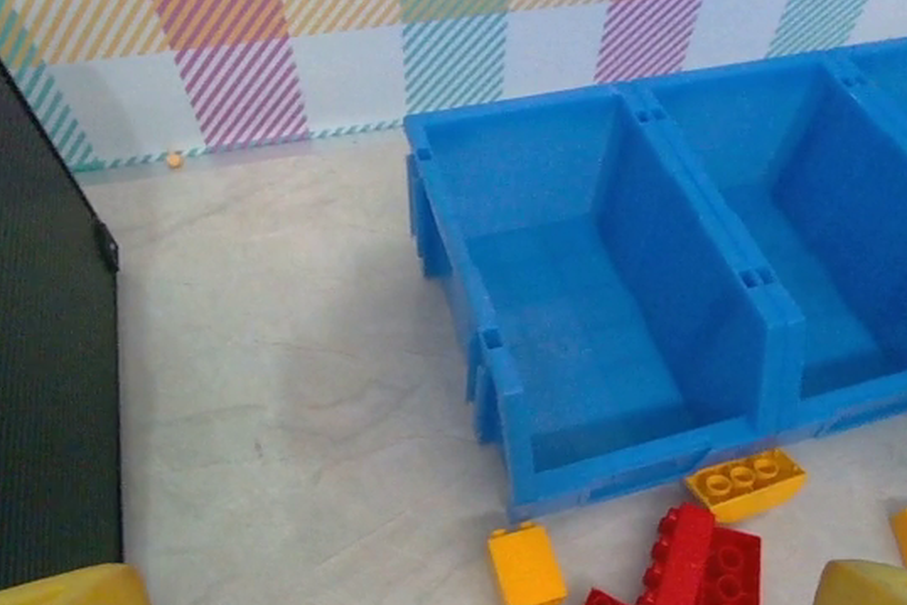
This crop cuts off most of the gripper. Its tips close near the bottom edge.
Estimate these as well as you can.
- the black case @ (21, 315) lateral position vs fingertips: 8in to the left
- left or right from the gripper to the yellow brick: right
- side shift to align with the blue bin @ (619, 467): 3in to the right
